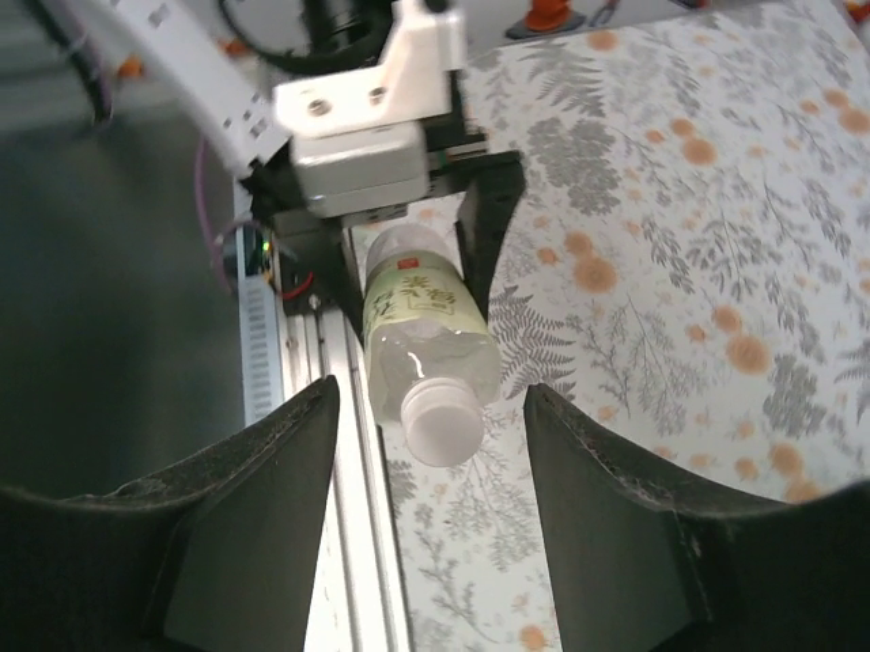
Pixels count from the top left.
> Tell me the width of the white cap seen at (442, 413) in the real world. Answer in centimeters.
about 3.0 centimeters
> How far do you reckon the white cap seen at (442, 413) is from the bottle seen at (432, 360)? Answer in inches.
about 1.4 inches
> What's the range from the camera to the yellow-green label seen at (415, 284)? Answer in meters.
about 0.259 meters
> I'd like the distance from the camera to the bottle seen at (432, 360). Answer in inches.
about 8.7 inches
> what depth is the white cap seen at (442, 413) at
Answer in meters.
about 0.191 meters
